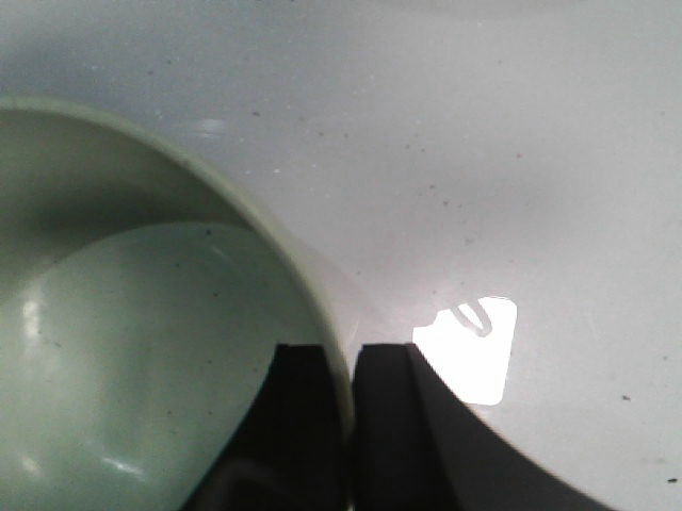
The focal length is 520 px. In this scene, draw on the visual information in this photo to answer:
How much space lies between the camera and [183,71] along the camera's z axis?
15.9cm

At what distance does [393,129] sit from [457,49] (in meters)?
0.03

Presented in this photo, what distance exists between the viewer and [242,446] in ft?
0.26

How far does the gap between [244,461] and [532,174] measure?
0.403 feet

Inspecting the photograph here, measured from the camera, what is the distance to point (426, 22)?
154 millimetres

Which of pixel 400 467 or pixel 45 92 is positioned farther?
pixel 45 92

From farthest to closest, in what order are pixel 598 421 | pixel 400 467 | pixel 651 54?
pixel 598 421 > pixel 651 54 > pixel 400 467

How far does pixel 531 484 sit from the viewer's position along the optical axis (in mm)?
68

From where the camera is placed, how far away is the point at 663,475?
0.574 feet

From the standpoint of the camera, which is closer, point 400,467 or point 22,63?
point 400,467

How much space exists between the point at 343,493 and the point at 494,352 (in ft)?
0.36

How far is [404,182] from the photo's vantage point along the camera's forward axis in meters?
0.16

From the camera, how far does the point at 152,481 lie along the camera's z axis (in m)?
0.16

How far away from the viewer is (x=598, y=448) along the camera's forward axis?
0.572ft

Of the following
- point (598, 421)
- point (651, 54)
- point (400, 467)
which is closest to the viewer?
point (400, 467)

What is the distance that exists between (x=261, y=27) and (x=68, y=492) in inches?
5.81

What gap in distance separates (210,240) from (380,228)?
5.3cm

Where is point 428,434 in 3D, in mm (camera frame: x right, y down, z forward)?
(14, 29, 80)

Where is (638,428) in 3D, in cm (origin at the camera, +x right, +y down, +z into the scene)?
(9.8, 6.0, 17.2)

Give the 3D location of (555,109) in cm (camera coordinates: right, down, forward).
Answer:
(6.4, -4.0, 15.6)

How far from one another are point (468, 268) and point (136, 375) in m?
0.11

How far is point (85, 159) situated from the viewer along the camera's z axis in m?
0.14

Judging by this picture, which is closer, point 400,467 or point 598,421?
point 400,467
